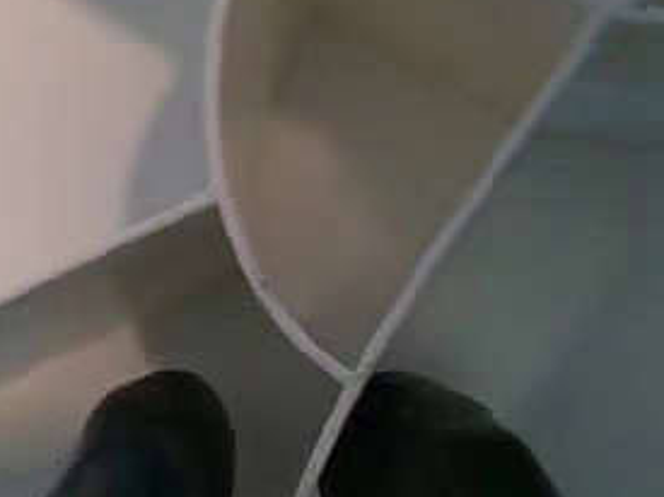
Q: Out of the spot at pixel (433, 411) and the spot at pixel (90, 121), which is closer in? Answer in a sentence.
A: For the spot at pixel (433, 411) versus the spot at pixel (90, 121), closer to the camera is the spot at pixel (433, 411).
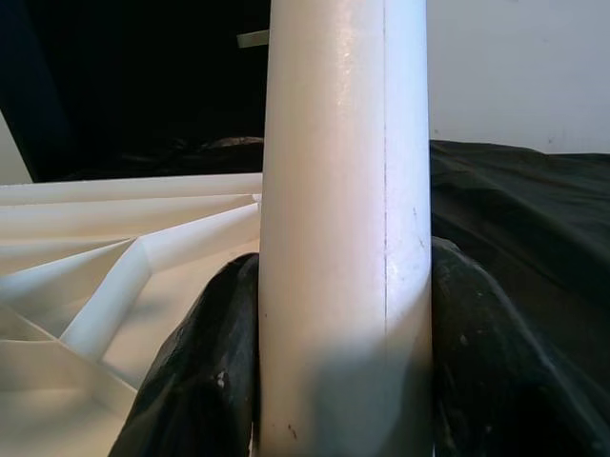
Q: Out of the spot at pixel (203, 313) and the spot at pixel (574, 138), which is closer in? Answer in a sentence.
A: For the spot at pixel (203, 313) versus the spot at pixel (574, 138), closer to the camera is the spot at pixel (203, 313).
